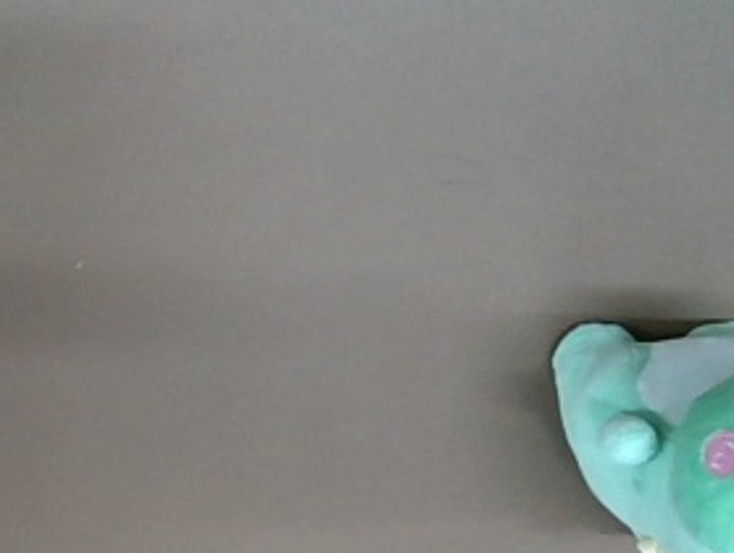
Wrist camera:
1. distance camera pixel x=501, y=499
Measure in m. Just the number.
0.562
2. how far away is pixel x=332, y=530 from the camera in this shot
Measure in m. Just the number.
0.550
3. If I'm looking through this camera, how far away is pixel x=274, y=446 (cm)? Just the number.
52.8
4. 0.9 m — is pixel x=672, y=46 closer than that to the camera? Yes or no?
yes
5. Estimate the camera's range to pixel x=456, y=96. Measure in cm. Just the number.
49.1
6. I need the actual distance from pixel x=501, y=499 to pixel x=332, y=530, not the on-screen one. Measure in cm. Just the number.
9.2
